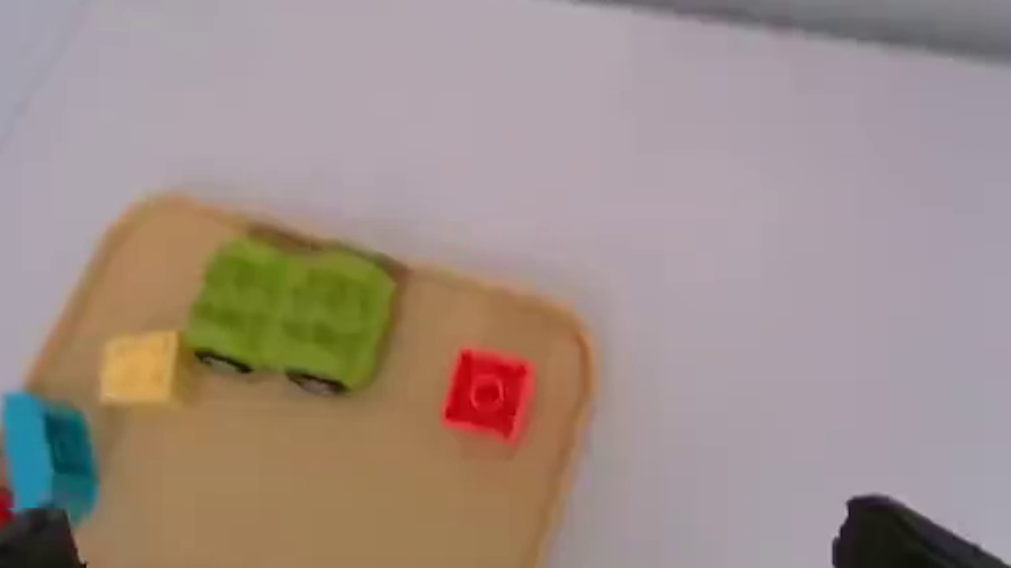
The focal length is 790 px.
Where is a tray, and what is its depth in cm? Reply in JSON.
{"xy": [342, 514], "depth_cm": 34.0}
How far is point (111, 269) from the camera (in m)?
0.42
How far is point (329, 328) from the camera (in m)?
0.35
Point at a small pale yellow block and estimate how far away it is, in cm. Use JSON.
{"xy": [143, 368], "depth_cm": 37.1}
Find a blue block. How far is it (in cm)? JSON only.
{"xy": [49, 454], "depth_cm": 35.4}
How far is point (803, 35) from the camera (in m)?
0.39
